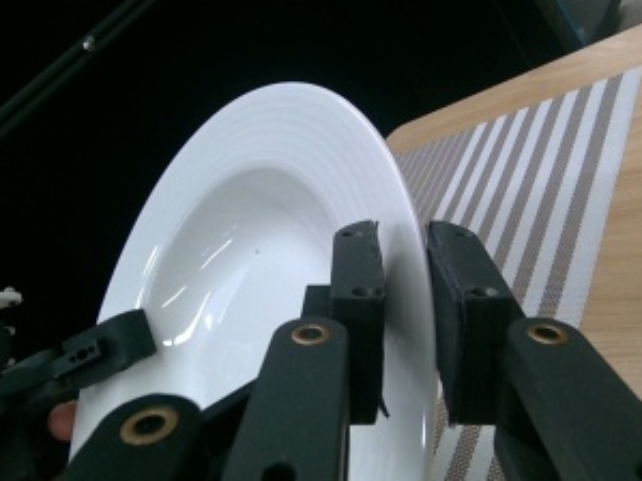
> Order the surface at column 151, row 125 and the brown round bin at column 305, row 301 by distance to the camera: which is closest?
I can't answer that: there isn't a brown round bin in the photo.
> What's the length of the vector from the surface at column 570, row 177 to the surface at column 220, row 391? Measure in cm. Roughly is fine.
25 cm or so.
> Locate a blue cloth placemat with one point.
I don't see the blue cloth placemat anywhere in the frame.
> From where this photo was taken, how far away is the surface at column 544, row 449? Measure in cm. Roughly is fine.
Its depth is about 6 cm.
